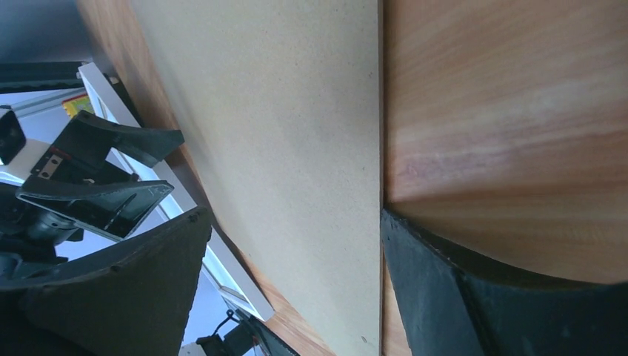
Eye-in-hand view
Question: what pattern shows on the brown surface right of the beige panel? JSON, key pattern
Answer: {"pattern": "wood grain streaks"}

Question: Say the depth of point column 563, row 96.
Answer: 7.6 centimetres

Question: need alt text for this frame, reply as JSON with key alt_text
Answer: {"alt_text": "Wrist camera view of dark gripper fingers at the edge of a beige board on a brown table, with another black gripper at the left"}

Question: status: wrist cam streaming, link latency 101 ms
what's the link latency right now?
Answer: 101 ms

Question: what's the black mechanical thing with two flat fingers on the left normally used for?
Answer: gripping and holding objects

